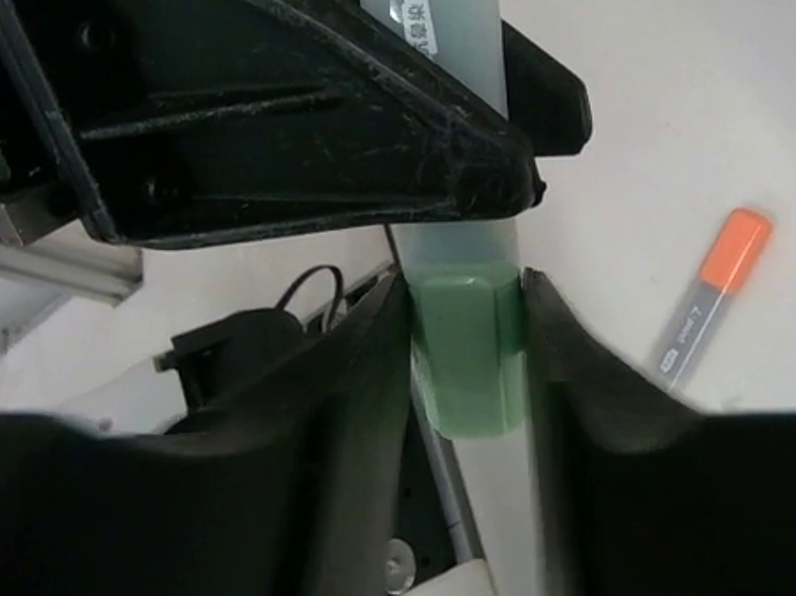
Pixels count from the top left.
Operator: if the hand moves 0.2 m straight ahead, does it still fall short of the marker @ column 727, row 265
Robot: No.
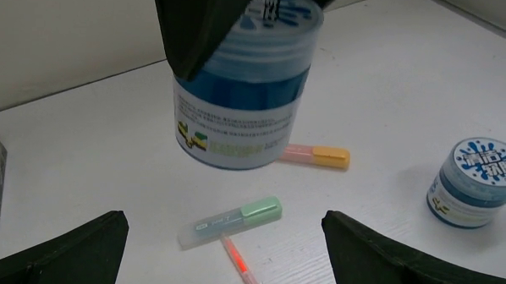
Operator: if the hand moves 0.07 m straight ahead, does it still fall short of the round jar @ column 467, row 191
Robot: Yes.
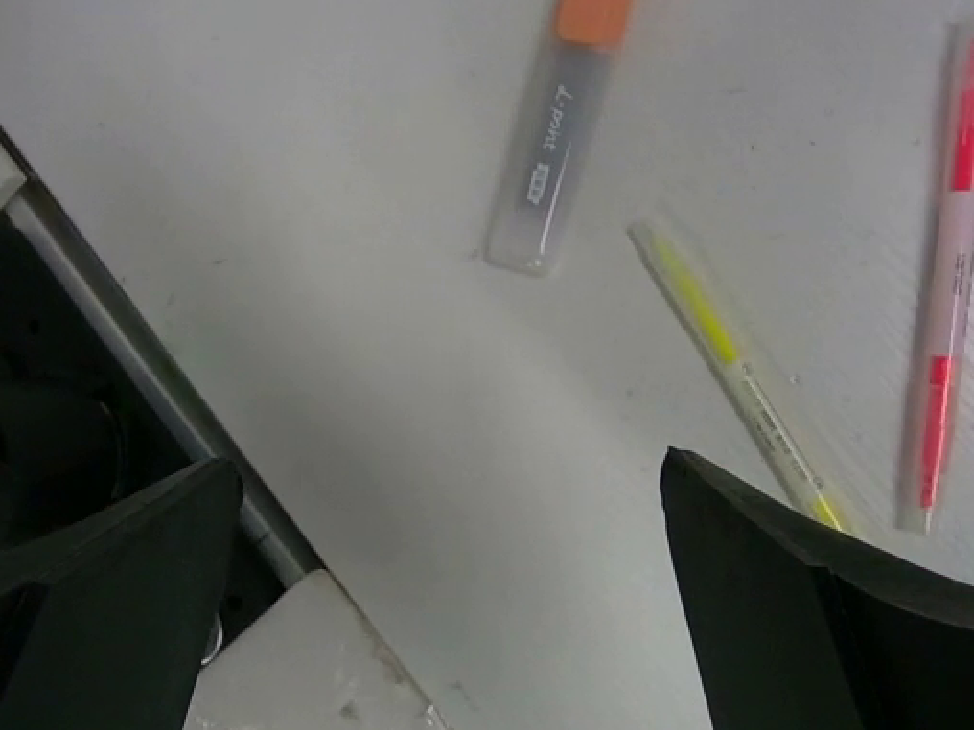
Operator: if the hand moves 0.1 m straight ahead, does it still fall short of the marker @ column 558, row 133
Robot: Yes.
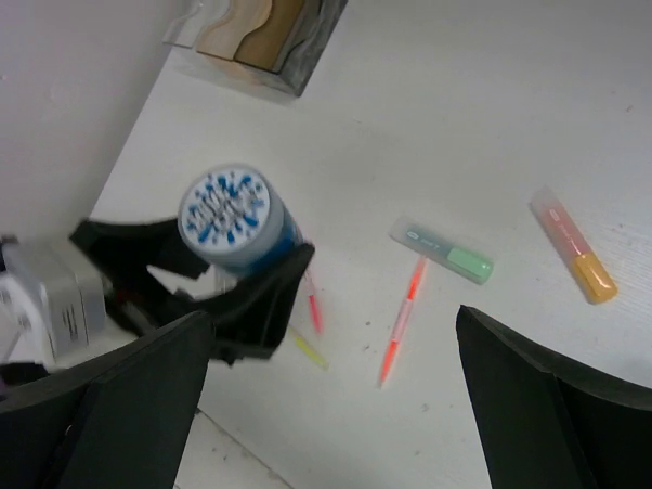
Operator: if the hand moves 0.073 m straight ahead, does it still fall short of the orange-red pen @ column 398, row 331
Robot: Yes.
